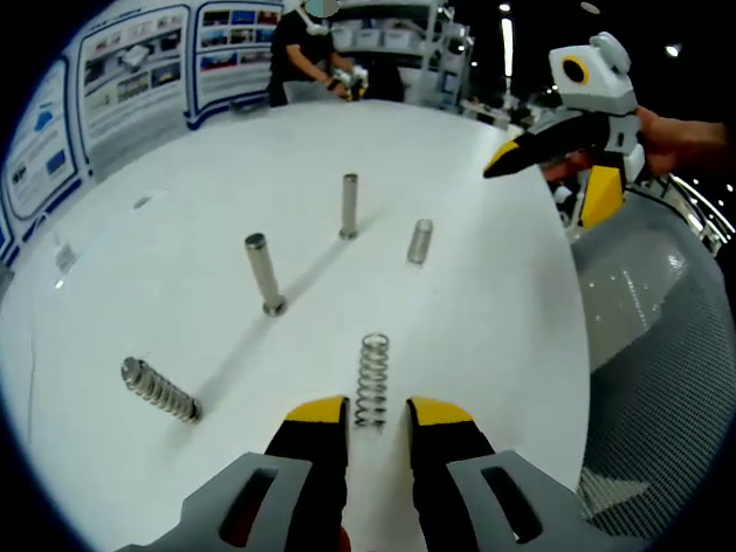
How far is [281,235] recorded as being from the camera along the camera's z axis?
8.44 inches

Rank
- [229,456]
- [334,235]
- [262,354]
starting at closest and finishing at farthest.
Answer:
[229,456] < [262,354] < [334,235]

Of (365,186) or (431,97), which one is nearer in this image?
(365,186)

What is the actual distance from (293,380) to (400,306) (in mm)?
86

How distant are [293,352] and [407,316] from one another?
0.254 feet

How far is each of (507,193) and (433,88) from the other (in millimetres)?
2696

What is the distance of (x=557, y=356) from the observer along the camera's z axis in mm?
141

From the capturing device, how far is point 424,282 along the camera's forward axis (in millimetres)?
186

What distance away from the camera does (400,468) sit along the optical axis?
94 millimetres

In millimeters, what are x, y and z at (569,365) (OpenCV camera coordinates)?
(154, 68, 135)

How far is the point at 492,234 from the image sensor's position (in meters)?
0.247

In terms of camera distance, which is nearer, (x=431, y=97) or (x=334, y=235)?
(x=334, y=235)

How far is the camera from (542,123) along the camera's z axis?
0.523 ft

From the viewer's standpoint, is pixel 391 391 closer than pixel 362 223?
Yes

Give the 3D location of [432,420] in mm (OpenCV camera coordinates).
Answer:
(25, 56, 82)

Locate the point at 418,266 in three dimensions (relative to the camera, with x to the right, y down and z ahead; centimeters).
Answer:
(4.1, -0.8, 19.9)

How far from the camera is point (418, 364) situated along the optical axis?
0.453 feet

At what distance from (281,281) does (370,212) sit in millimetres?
123

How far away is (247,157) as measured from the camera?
0.376 meters

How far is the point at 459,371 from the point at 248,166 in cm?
39.9

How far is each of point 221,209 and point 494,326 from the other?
0.968 ft

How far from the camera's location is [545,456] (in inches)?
3.53

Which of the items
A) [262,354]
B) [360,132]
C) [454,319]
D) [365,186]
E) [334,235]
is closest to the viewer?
[262,354]
